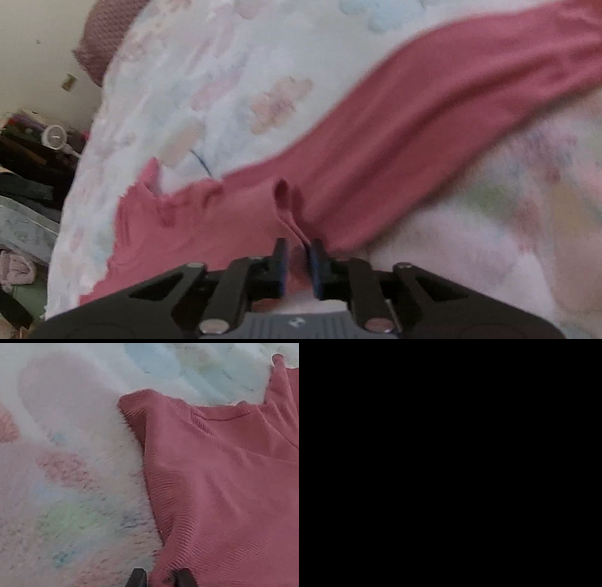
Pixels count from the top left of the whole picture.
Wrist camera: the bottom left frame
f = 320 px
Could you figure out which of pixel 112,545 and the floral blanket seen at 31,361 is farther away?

When pixel 112,545 and the floral blanket seen at 31,361 are compared by camera distance, the farther is the floral blanket seen at 31,361.

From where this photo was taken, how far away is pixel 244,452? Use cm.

Pixel 244,452 appears at a camera distance of 26.0 cm.

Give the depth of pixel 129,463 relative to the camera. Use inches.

Relative to the camera, pixel 129,463 sits at a depth of 8.0 in.

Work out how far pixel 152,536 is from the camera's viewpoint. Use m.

From the lens, pixel 152,536 is about 0.182 m away.

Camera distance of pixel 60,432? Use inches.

The depth of pixel 60,432 is 7.6 in.

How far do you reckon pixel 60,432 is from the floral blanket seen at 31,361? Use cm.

In the real scene, pixel 60,432 and the floral blanket seen at 31,361 are separated by 7.9 cm, point to point.

